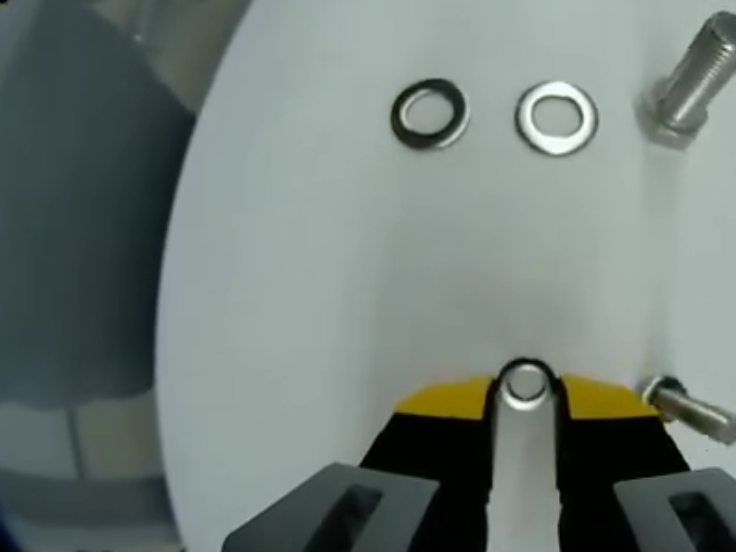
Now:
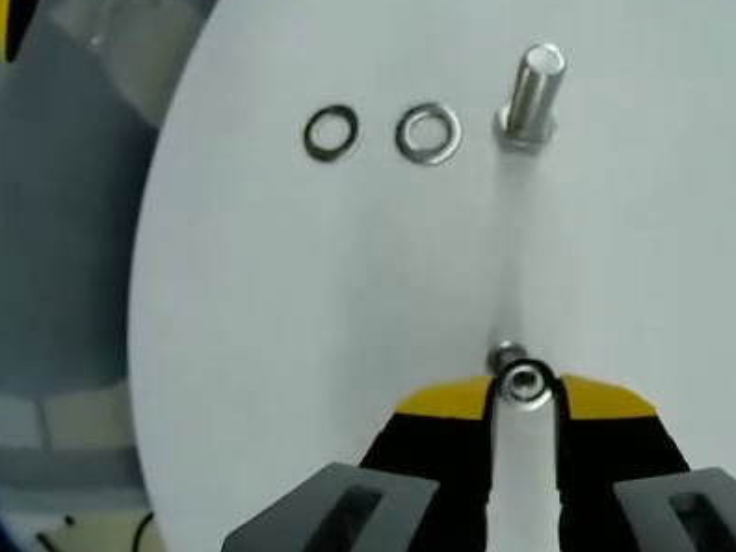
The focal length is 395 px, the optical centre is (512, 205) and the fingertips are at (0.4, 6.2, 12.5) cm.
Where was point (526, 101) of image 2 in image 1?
[691, 83]
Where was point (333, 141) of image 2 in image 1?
[430, 124]
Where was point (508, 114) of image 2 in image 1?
[662, 98]
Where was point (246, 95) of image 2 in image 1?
[312, 68]
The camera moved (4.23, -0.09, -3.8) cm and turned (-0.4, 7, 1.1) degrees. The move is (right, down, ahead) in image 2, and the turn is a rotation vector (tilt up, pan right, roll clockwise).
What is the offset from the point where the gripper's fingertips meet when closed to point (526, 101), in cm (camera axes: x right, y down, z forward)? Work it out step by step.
Match in image 1: (691, 83)
Lens distortion: too large to triangulate
Depth: about 17.3 cm
Right of the camera = (x - centre x) * depth / focal length = (526 - 512) * 17.3 / 395 = 0.6 cm
Down from the camera = (y - centre y) * depth / focal length = (101 - 205) * 17.3 / 395 = -4.6 cm
From the fingertips = (right, down, depth) - fingertips = (0.6, -4.6, 17.3) - (0.4, 6.2, 12.5) = (0.2, -10.8, 4.8) cm
Between the fingers? no
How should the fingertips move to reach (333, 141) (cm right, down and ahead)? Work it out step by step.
Match in image 1: (430, 124)
Lens distortion: too large to triangulate
Depth: about 20.1 cm
Right of the camera: about -10.0 cm
Down from the camera: about -3.5 cm
From the fingertips = (right, down, depth) - fingertips = (-10.0, -3.5, 20.1) - (0.4, 6.2, 12.5) = (-10.4, -9.7, 7.6) cm
Between the fingers? no
